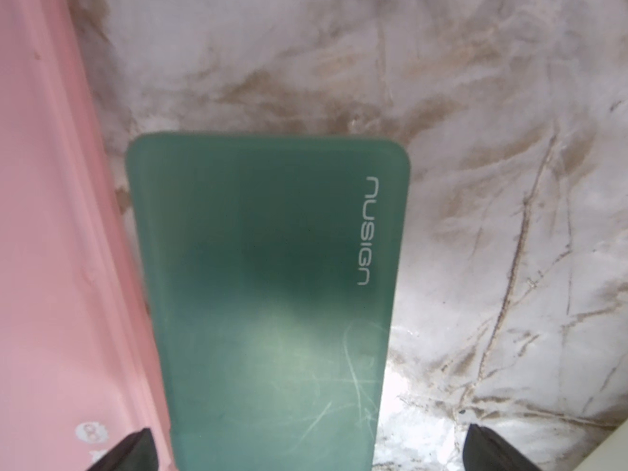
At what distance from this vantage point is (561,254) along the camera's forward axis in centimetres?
11.6

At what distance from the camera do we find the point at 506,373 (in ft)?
0.427

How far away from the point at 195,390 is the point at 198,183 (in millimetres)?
59

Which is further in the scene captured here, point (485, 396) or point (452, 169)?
point (485, 396)

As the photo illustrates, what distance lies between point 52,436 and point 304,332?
0.096 meters

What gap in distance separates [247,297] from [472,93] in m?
0.086

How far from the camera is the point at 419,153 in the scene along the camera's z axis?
103 millimetres

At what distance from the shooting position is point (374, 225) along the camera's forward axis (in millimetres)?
81

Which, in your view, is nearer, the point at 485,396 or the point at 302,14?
the point at 302,14

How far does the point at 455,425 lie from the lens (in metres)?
0.137

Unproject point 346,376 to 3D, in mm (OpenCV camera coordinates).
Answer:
(10, 41, 95)

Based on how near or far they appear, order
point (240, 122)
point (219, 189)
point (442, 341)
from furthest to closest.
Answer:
1. point (442, 341)
2. point (240, 122)
3. point (219, 189)

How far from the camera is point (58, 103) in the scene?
0.080 m

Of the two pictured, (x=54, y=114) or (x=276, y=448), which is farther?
(x=276, y=448)

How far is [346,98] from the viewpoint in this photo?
97 mm

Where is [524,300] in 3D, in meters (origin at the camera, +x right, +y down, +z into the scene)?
(0.079, 0.023, 0.120)

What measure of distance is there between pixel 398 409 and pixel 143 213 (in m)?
0.121

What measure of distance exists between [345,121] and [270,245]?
43mm

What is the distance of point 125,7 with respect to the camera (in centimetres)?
8.8

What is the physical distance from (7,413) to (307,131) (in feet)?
0.426

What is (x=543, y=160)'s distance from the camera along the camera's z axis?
0.347 ft

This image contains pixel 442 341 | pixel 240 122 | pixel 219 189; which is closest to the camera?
pixel 219 189

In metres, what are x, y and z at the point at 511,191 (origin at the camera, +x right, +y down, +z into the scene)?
(0.065, -0.013, 0.108)
